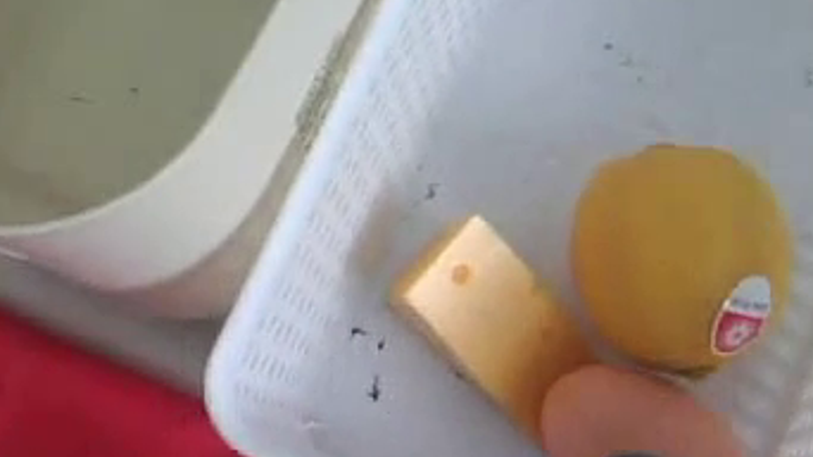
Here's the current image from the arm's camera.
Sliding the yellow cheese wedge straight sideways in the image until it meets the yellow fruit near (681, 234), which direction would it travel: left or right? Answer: Right
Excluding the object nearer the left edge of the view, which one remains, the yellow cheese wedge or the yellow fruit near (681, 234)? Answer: The yellow fruit
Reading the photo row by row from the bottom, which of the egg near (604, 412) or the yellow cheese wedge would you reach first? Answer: The egg
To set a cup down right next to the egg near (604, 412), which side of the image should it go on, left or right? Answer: Right
